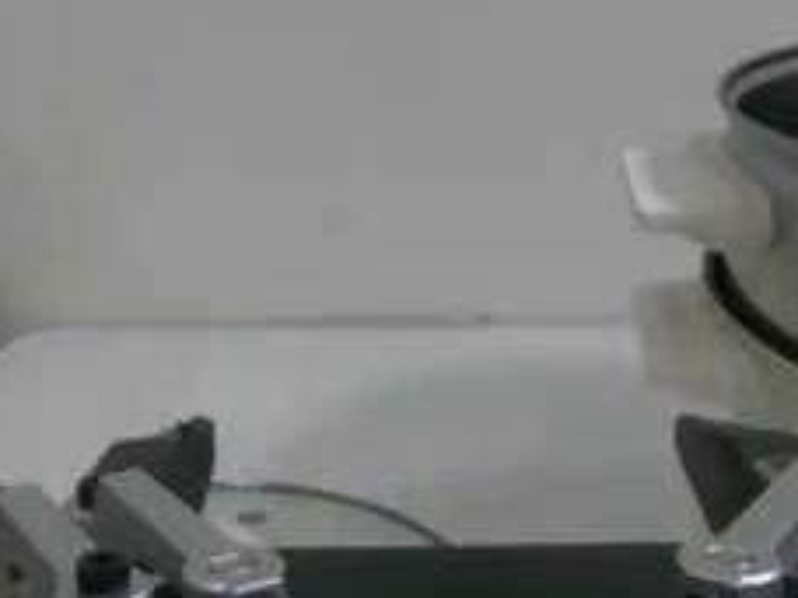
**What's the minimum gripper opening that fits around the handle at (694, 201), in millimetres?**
43 mm.

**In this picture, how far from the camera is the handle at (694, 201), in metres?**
0.39 m.

